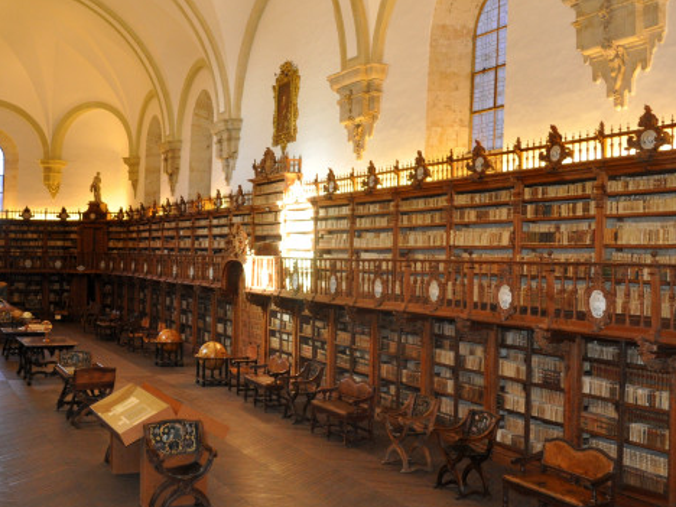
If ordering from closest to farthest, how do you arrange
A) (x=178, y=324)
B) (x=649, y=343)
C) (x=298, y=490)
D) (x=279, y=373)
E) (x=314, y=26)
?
(x=649, y=343)
(x=298, y=490)
(x=279, y=373)
(x=314, y=26)
(x=178, y=324)

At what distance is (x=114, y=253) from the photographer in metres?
24.8

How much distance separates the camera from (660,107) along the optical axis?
881 centimetres

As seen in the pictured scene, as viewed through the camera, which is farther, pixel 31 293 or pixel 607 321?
pixel 31 293

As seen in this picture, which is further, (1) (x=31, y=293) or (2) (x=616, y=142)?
(1) (x=31, y=293)

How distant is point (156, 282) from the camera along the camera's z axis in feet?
71.6

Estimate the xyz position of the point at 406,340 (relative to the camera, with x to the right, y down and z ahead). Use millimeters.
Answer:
(1056, 1343, 11522)

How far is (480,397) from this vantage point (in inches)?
399

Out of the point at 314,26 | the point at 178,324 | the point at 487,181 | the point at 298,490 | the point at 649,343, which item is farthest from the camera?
the point at 178,324

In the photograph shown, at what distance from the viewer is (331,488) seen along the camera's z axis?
8.30 meters

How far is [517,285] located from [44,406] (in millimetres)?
7916

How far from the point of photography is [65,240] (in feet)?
87.8

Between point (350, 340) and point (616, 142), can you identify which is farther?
point (350, 340)

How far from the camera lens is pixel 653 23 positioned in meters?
8.90

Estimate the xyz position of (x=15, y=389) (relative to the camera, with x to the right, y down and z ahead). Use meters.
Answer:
(-5.84, 2.45, 13.14)

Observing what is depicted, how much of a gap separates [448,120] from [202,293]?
8.60 meters

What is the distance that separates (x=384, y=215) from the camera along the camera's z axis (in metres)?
12.5

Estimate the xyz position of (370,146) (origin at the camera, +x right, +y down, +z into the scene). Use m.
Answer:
(0.63, -2.09, 14.43)

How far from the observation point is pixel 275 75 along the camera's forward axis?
18024mm

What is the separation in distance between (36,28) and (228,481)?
71.4 ft

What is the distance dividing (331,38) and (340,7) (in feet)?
3.66

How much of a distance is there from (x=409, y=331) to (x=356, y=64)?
19.0 ft

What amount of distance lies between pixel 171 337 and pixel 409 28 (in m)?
7.82
